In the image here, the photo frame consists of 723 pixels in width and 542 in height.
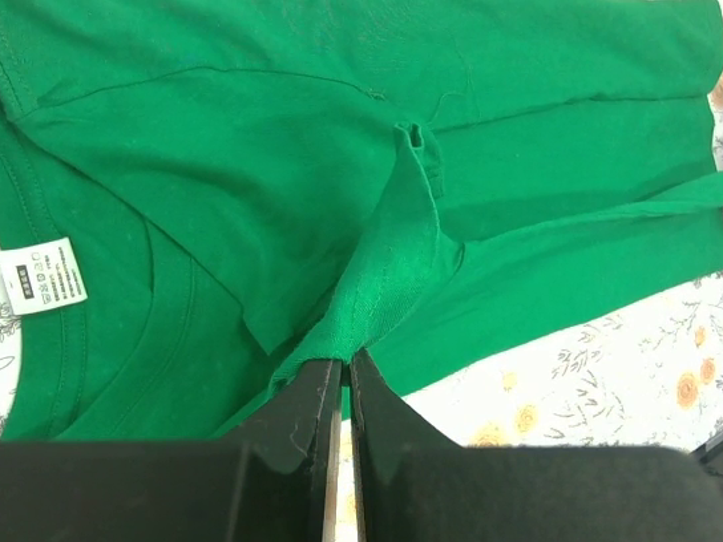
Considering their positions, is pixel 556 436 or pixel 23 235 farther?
pixel 556 436

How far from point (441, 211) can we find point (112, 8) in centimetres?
21.8

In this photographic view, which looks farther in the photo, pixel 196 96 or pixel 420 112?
pixel 420 112

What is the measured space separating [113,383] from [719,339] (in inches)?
22.45

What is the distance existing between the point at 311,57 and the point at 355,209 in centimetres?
8.8

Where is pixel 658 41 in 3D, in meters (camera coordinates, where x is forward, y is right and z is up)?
(0.457, 0.255, 0.196)

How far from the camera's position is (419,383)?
0.342m

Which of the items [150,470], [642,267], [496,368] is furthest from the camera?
[642,267]

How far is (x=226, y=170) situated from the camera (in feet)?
0.889

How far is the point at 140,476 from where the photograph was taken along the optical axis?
0.103ft

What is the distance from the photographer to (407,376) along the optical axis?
33.8 cm

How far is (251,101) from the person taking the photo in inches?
10.99

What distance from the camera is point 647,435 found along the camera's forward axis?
0.475 m

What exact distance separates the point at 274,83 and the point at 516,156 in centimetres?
19.2

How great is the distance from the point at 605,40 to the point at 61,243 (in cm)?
42.2

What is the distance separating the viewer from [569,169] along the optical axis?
417mm

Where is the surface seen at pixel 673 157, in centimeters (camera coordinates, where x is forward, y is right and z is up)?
(48.9, 28.8, 10.5)

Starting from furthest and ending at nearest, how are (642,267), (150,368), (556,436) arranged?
(642,267), (556,436), (150,368)

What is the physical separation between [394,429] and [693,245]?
0.527m

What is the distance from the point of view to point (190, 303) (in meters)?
0.266

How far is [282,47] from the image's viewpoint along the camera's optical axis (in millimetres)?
287

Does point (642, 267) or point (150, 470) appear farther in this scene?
point (642, 267)

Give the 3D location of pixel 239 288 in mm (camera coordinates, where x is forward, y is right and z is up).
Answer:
(276, -65, -10)
